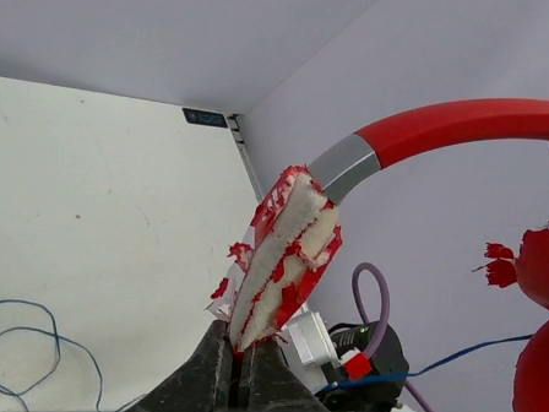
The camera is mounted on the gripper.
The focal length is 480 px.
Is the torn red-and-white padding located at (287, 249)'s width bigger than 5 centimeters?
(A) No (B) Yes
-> A
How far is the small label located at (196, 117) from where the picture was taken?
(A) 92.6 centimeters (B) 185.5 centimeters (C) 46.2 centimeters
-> A
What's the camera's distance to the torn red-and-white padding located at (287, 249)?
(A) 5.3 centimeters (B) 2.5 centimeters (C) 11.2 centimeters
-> C
